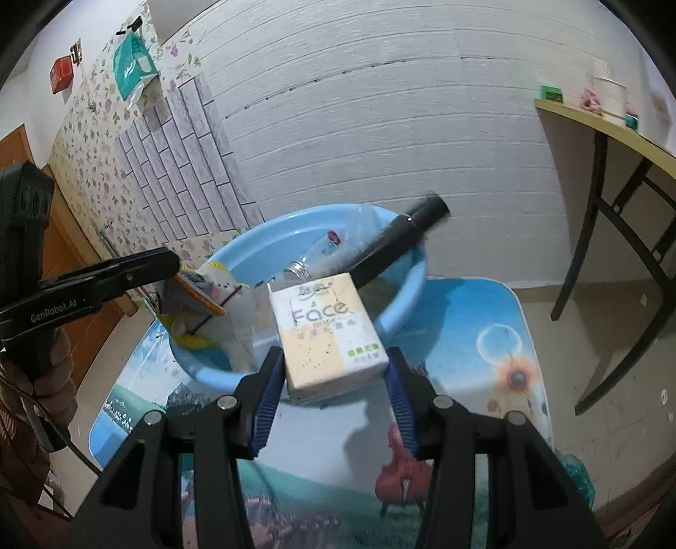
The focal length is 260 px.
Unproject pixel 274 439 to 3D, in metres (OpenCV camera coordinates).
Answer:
(-0.055, 0.138, 0.197)

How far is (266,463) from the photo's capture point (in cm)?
18.0

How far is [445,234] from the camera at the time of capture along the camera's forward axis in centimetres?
73.4

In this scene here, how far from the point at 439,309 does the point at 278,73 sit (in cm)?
68.0

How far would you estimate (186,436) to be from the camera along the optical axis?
60mm

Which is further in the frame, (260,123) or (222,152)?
(222,152)

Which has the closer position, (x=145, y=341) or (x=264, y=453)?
(x=264, y=453)

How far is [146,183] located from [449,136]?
44.61 inches

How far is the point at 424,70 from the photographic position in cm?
43.1

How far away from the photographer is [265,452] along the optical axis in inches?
7.41

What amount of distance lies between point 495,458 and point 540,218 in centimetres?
83.2

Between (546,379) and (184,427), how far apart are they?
919 mm

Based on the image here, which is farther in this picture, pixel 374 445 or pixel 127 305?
pixel 127 305

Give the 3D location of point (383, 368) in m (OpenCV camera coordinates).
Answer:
(0.021, 0.037, 0.111)

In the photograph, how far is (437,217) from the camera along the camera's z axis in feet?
0.587

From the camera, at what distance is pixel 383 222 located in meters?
0.255

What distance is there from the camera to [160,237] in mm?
1037

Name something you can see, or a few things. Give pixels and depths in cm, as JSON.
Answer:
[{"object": "black bottle", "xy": [392, 248], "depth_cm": 18.1}, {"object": "mat", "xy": [497, 350], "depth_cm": 20.5}, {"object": "light blue basin", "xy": [405, 295], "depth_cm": 16.3}]
